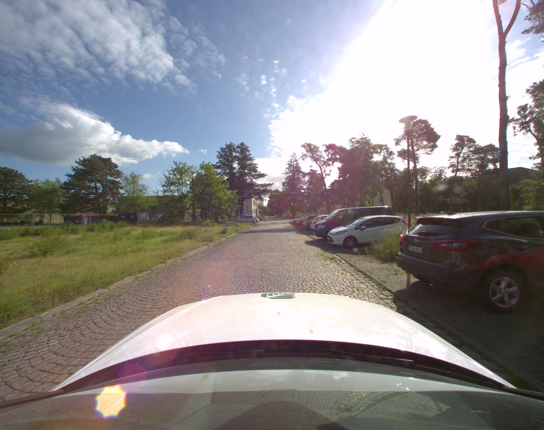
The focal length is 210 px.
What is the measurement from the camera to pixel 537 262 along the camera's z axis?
3.23 m

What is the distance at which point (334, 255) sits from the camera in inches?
313

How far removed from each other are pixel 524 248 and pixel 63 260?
1182 cm

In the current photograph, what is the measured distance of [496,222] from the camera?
3.43m

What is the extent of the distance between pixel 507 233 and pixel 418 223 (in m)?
1.32

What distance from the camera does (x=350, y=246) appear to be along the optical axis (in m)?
9.61

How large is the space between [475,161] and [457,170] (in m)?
5.96

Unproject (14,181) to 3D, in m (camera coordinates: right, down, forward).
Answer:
(-74.80, -9.53, 61.21)

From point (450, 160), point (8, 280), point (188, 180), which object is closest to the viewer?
point (8, 280)

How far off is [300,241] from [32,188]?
8672cm

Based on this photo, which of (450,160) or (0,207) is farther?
(0,207)

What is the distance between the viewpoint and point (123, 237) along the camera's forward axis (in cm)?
1208

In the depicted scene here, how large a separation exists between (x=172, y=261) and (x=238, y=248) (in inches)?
120

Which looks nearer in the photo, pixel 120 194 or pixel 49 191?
pixel 120 194

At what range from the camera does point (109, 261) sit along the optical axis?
686cm

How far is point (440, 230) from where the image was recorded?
12.3 feet

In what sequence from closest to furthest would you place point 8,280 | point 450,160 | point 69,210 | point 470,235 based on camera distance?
1. point 470,235
2. point 8,280
3. point 69,210
4. point 450,160

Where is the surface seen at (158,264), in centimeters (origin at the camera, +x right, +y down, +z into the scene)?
(-360, 155, 664)

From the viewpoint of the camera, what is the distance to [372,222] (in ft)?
36.1

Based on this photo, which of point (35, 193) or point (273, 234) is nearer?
point (273, 234)

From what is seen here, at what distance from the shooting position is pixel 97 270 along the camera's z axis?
5243 mm

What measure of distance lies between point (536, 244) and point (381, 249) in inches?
180

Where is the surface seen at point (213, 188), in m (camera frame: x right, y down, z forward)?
(-10.43, -4.64, 36.99)
